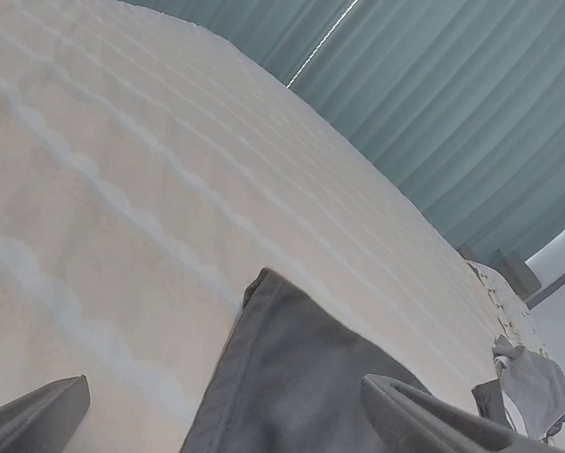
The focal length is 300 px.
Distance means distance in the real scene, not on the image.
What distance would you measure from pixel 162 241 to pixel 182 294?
0.122 ft

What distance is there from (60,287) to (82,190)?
6.8 cm

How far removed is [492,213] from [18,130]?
2014 mm

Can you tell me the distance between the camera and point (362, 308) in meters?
0.298

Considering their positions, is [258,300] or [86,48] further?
[86,48]

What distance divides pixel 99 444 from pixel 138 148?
0.206 m

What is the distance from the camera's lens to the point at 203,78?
0.480 meters

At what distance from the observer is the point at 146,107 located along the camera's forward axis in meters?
0.271

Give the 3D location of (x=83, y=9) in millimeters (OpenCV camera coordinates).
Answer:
(-321, -385, 369)

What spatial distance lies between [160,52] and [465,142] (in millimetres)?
1550

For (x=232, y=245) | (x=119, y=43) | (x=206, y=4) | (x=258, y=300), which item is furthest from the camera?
(x=206, y=4)

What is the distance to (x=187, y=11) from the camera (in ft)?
4.540

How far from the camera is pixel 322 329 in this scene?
0.210 metres

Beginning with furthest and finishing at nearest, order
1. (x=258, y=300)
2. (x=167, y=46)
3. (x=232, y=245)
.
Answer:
(x=167, y=46) > (x=232, y=245) > (x=258, y=300)

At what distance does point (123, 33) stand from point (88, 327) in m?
0.510

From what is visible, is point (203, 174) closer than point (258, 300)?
No

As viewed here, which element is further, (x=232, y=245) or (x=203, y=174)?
(x=203, y=174)

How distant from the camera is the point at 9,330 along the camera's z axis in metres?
0.081

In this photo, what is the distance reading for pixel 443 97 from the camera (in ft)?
4.519

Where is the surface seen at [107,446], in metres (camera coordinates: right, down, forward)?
(-0.063, 0.084, 0.083)

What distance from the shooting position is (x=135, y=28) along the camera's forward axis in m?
0.465

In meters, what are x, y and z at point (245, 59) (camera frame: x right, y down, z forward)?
(-0.123, -0.633, 1.041)

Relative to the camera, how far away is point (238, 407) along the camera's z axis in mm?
130
